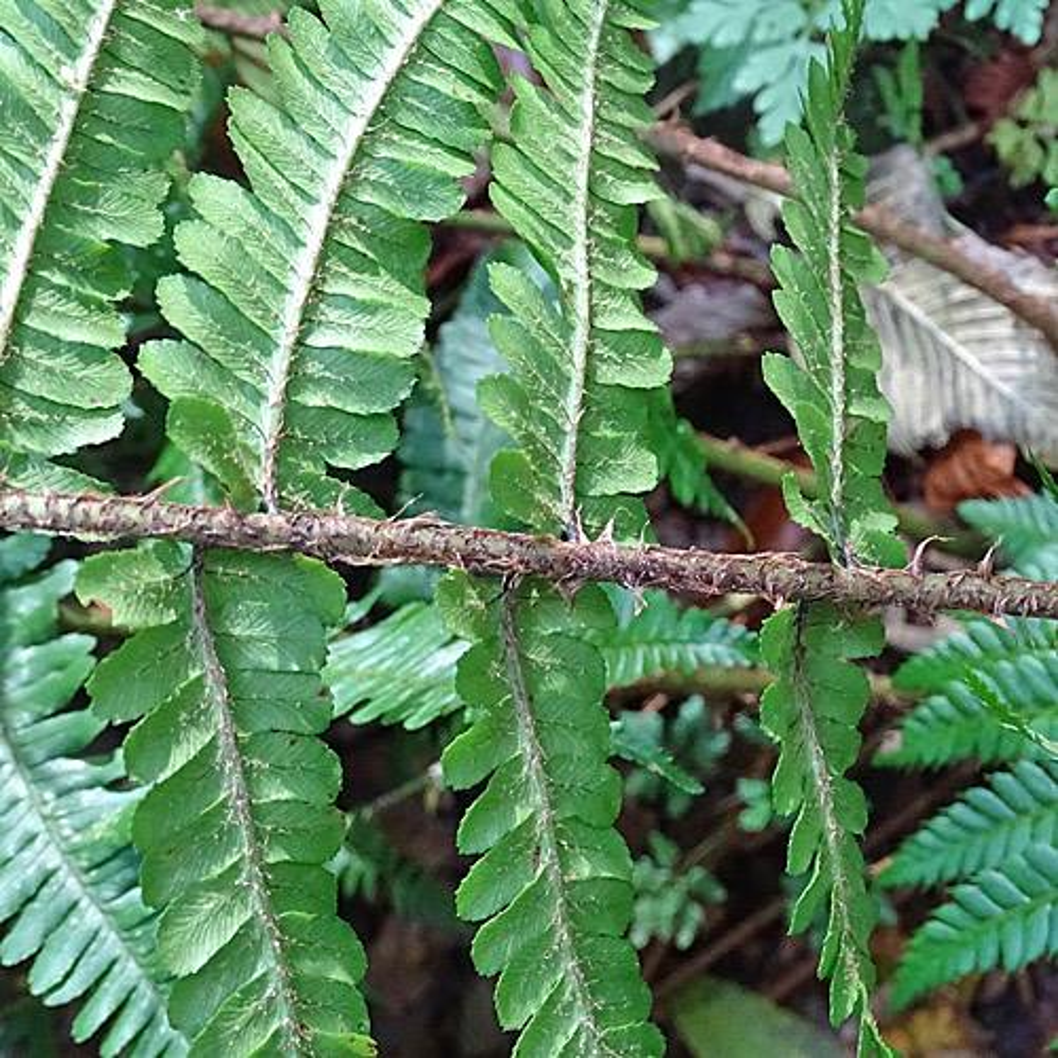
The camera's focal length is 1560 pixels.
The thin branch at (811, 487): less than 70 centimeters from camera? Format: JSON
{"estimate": true}

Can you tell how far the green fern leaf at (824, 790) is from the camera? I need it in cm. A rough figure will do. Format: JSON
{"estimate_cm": 21}

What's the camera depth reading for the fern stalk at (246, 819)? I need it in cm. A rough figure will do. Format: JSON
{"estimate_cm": 21}

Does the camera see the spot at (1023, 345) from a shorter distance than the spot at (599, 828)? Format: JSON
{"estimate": false}

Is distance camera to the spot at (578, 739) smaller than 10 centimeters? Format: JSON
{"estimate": false}

